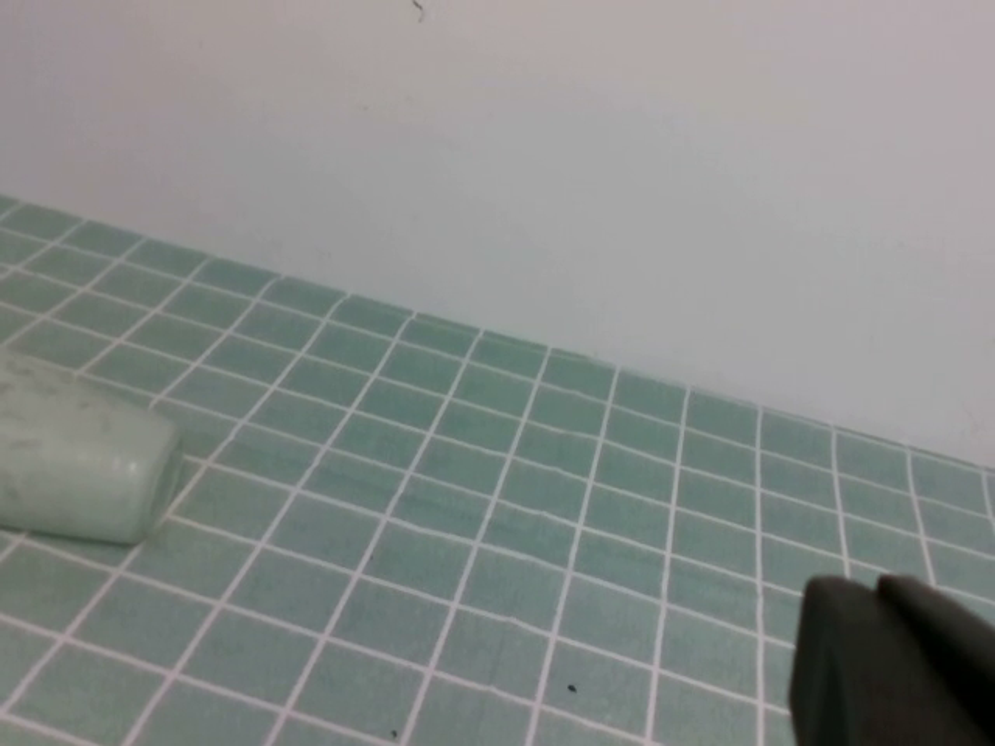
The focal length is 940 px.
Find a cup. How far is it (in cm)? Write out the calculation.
Pixel: (69, 465)
Endpoints: (69, 536), (93, 386)
Span in pixels = √((93 − 69)² + (536 − 386)²) = 152 px
Physical span ≈ 7.1 cm
Depth = focal length × physical span / span in pixels = 940 × 7.1 / 152 = 43.9 cm
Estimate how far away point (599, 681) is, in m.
0.423
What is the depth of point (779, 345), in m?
0.608
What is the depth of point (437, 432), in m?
0.548
